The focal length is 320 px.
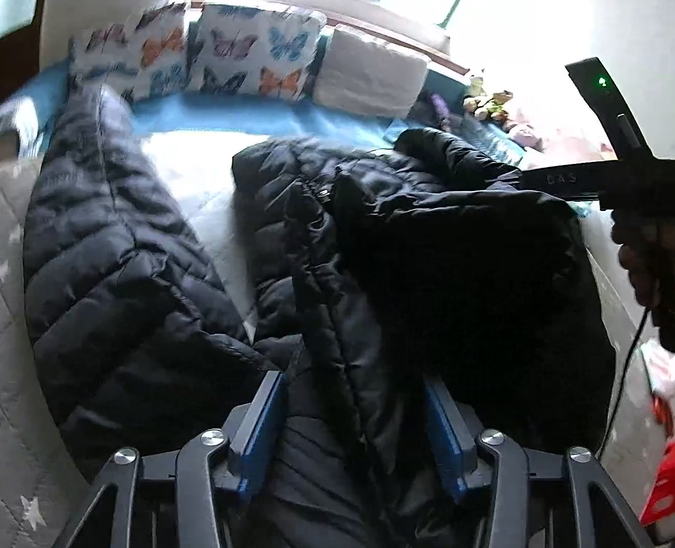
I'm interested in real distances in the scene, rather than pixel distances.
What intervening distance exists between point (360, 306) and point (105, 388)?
0.13m

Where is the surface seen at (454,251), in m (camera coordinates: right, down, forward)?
(0.044, -0.009, 0.111)

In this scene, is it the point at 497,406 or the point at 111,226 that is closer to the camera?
the point at 497,406

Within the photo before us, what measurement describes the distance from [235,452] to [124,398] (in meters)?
0.09

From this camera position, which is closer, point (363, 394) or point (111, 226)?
point (363, 394)

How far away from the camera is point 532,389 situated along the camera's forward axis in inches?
4.06

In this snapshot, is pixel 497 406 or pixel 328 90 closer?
pixel 497 406

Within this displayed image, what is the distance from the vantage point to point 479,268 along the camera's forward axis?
0.355ft

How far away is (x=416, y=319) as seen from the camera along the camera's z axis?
123mm

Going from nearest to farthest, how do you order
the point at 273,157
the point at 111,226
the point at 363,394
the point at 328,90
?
1. the point at 363,394
2. the point at 111,226
3. the point at 273,157
4. the point at 328,90

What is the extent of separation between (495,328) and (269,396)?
0.09 m

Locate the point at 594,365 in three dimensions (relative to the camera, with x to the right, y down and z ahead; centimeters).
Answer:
(10.3, 3.6, 9.1)

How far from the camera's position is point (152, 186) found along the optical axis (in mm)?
210

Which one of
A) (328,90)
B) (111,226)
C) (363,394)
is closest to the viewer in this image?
(363,394)

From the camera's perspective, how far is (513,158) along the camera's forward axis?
149.7 cm

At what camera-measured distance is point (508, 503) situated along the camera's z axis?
0.04 meters

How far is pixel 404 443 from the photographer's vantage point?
96 mm

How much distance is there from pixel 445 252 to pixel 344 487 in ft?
0.31

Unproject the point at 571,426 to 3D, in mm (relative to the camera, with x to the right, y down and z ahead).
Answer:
(99, 64, 94)

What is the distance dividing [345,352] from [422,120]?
78.77 inches

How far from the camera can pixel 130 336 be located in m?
0.13

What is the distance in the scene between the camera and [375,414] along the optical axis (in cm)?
9.9

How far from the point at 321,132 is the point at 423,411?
1382mm
